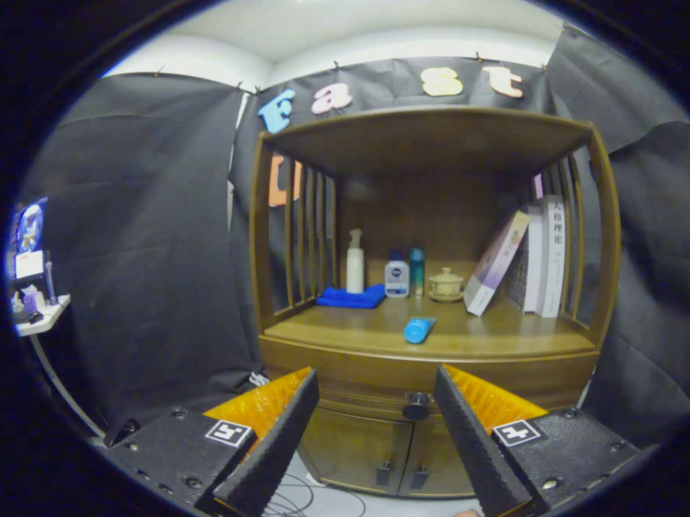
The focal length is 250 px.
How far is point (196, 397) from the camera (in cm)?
86.5
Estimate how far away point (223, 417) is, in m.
0.071
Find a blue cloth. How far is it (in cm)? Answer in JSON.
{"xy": [333, 297], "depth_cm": 55.9}
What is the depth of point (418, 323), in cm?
34.8
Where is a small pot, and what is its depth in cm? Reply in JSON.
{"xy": [446, 282], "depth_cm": 55.6}
